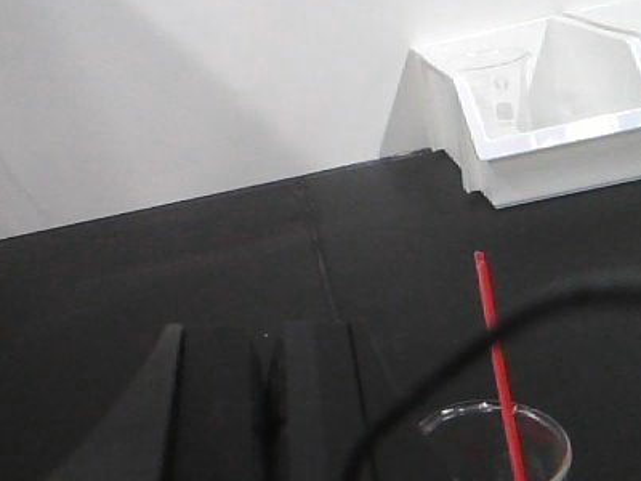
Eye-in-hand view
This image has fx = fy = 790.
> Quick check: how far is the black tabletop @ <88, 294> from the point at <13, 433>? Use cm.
Approximately 19.2 cm.
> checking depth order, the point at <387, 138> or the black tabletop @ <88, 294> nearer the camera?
The black tabletop @ <88, 294>.
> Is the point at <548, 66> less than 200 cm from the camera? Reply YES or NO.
YES.
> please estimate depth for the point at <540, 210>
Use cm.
Approximately 65.9 cm.
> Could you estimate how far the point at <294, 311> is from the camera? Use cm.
Approximately 57.9 cm.
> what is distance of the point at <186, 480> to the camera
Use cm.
Approximately 8.4 cm.
